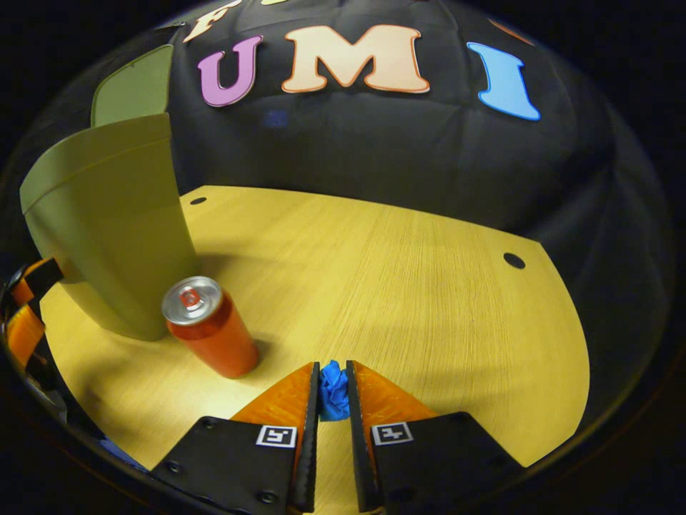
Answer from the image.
The vector from the blue crumpled paper at (334, 399) to the pale wooden table at (389, 286) has a length of 0.226 m.
The vector from the spot at pixel (361, 141) to the spot at pixel (361, 165) has a length of 0.073 m.
The vector from the spot at pixel (481, 305) to the spot at pixel (150, 232) has a length of 0.442 m.
The vector from the spot at pixel (350, 149) to the spot at pixel (393, 418) has a length of 0.585 m.
The z-distance from the camera to the blue crumpled paper at (334, 399) is 0.099 m.
From the lens, the spot at pixel (350, 149) is about 0.512 m away.
The spot at pixel (361, 141) is at a depth of 0.488 m.
The pale wooden table at (389, 286) has a depth from the camera of 0.310 m.
